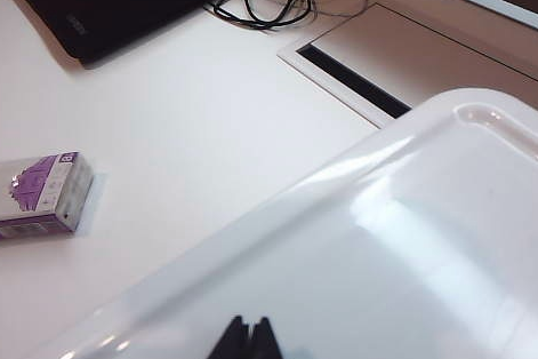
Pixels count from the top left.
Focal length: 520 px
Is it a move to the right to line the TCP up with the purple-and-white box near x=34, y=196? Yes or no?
no
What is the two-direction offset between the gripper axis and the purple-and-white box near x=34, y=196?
16.9 cm to the left / 12.9 cm down
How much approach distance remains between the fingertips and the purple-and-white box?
about 20.4 cm
